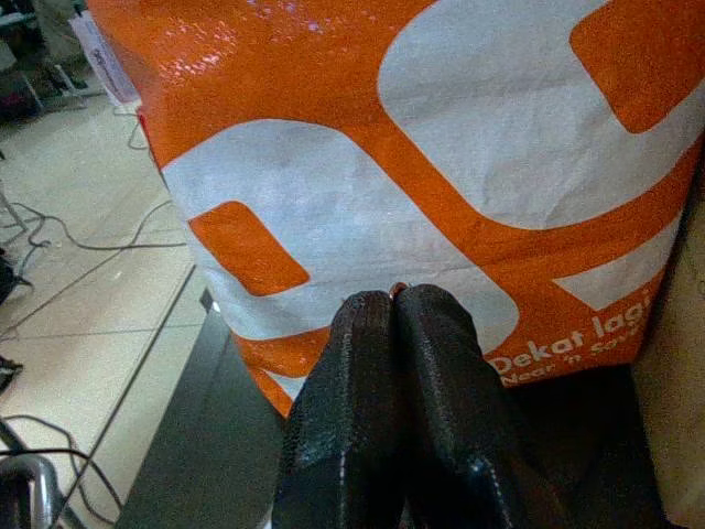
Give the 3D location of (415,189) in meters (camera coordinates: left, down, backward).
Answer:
(-0.028, -0.030, -0.194)

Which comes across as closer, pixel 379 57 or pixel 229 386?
pixel 379 57

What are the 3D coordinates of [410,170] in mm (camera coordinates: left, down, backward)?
(-25, -38, -189)

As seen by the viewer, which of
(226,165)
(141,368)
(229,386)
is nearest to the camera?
(226,165)

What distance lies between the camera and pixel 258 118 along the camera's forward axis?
188 millimetres

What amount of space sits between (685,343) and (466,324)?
199 millimetres

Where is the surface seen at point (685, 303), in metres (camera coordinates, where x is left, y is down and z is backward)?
(-0.166, 0.022, -0.220)

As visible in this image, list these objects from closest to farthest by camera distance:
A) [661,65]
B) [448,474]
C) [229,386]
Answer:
[448,474] → [661,65] → [229,386]

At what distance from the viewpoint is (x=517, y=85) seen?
0.165 meters

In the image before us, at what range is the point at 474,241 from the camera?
0.206m

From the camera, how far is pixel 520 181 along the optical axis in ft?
0.614

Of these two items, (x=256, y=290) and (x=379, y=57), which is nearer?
(x=379, y=57)

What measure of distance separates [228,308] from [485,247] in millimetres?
156

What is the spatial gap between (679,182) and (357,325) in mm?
195

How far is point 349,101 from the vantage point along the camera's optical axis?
0.176 metres

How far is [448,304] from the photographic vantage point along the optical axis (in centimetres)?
8.9

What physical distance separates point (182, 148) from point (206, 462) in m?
0.237

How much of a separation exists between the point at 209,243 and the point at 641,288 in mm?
229

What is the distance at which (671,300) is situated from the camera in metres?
0.236

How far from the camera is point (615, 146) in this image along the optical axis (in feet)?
0.586

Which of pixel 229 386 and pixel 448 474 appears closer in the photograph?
pixel 448 474

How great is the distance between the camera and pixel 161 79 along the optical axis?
7.64 inches

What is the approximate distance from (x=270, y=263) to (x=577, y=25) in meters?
0.165
